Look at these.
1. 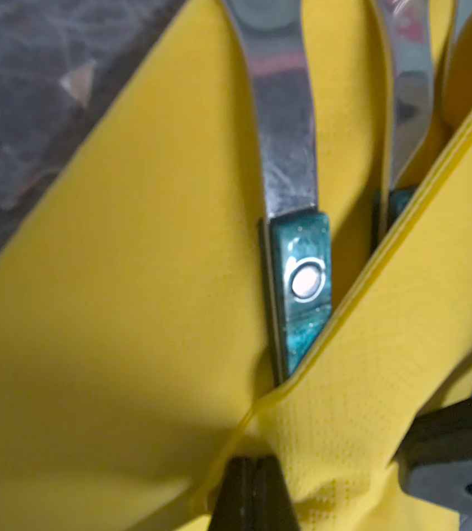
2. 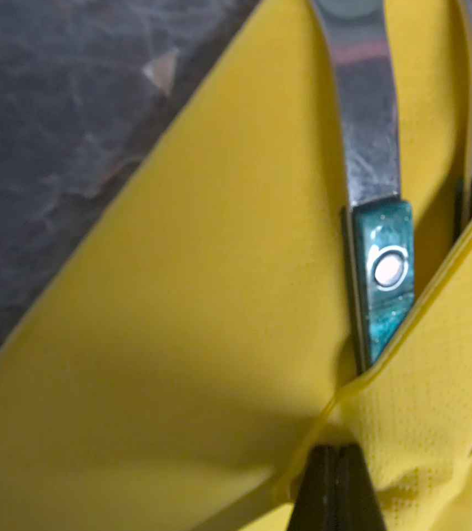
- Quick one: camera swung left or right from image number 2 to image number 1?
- right
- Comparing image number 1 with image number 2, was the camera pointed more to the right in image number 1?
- yes
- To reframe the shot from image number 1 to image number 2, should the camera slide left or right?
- left
